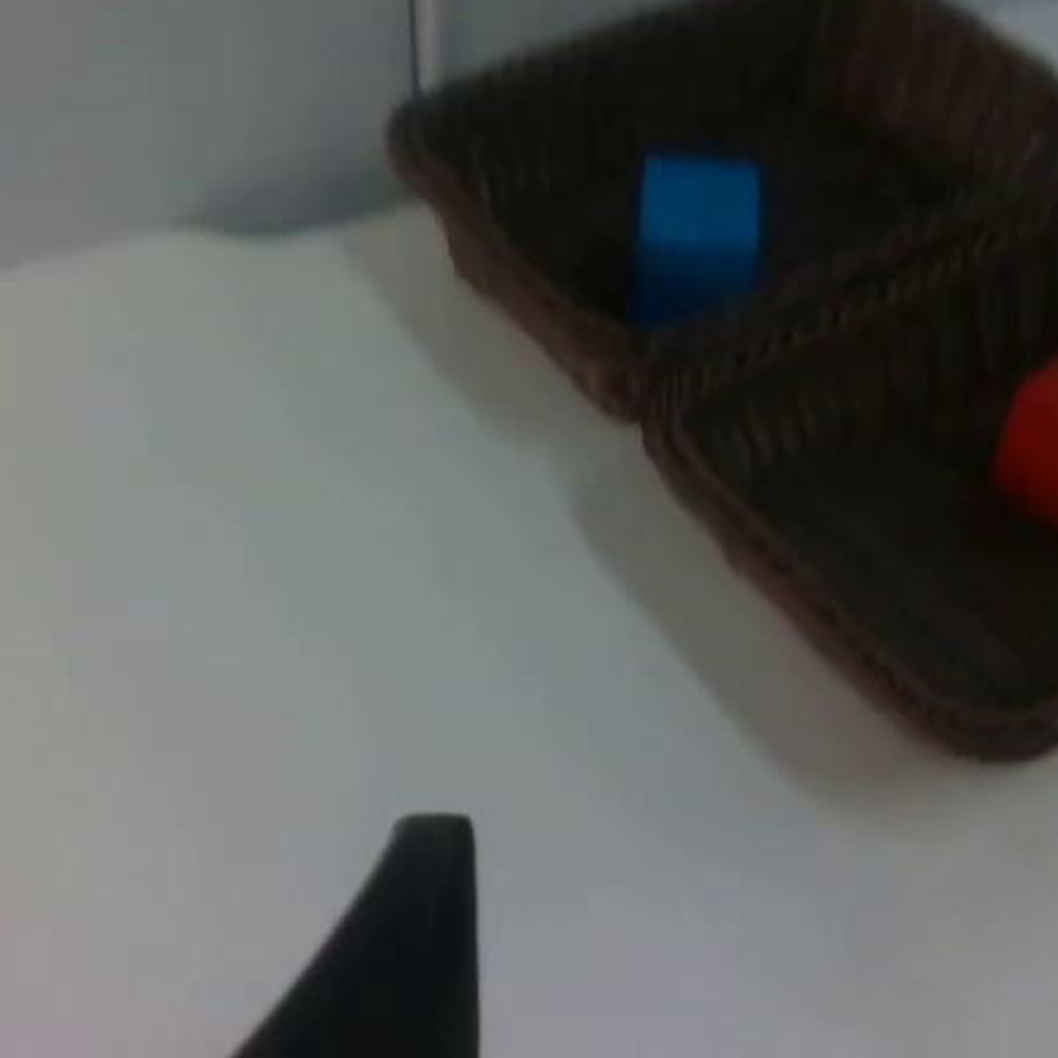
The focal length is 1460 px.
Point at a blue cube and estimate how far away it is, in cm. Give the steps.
Position in the image: (700, 230)
Opposite edges: (636, 240), (760, 240)
Apparent size = 760 − 636 = 124 px
Real size ≈ 5.0 cm
Distance = focal length × real size / apparent size = 1460 × 5.0 / 124 = 58.9 cm
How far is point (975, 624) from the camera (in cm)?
53.7
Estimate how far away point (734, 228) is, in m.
0.598
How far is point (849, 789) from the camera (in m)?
0.509
